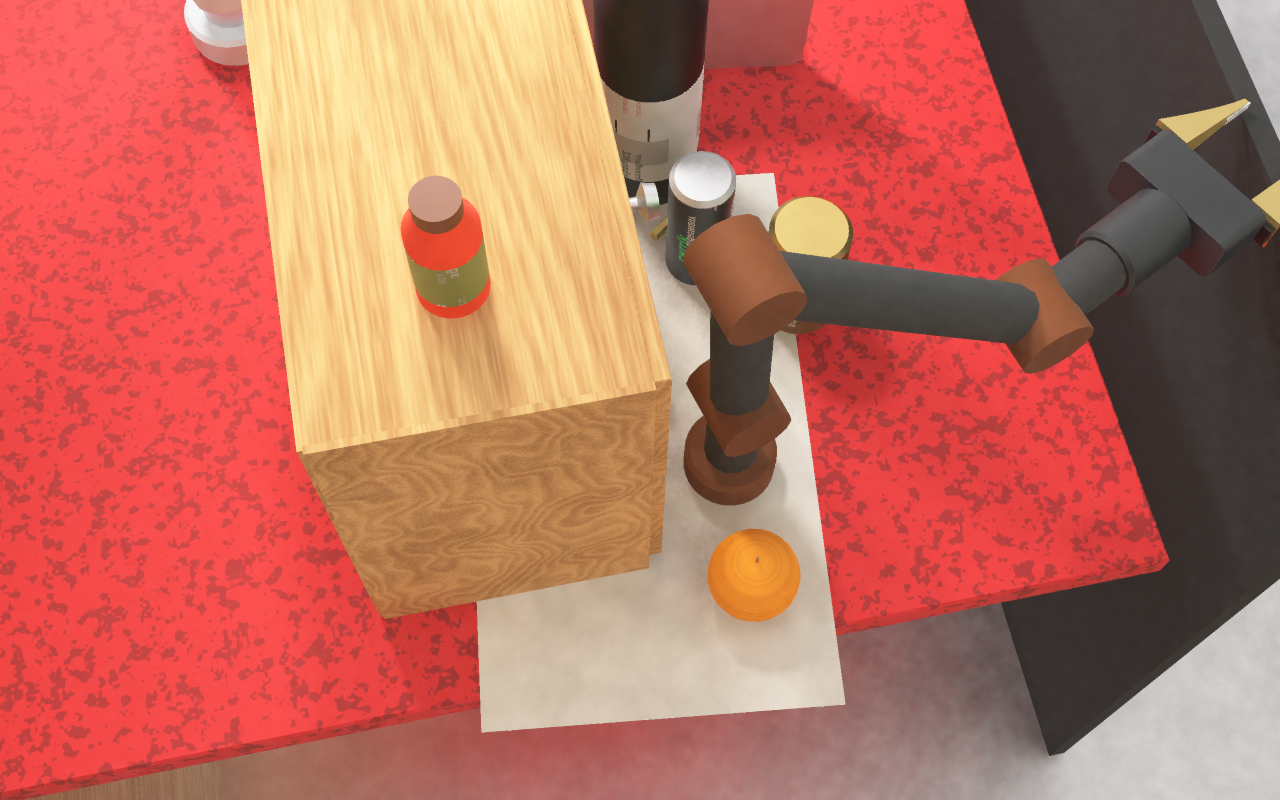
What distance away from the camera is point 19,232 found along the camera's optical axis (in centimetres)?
134.5

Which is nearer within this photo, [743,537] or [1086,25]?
[743,537]

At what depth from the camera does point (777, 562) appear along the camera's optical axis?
1159 millimetres

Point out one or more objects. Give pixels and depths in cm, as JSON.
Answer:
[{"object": "bottle", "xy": [445, 249], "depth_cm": 87.0}]

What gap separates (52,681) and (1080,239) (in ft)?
2.757

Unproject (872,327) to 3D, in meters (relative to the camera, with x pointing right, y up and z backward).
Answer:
(0.153, 0.048, -1.019)

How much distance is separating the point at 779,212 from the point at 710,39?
23.6 centimetres

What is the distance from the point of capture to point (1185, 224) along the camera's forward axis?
3.675 ft

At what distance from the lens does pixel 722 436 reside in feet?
3.689

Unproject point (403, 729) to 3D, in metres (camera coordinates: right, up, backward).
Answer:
(-0.304, -0.423, -1.987)

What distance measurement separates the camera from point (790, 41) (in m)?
1.384

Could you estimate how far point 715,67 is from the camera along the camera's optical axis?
1419mm

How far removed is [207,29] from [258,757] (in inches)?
38.67

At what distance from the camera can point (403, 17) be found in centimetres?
103.1

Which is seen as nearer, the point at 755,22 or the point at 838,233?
the point at 838,233

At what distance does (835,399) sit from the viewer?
4.216 ft

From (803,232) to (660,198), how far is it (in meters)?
0.185

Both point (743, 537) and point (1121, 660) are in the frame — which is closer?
point (743, 537)
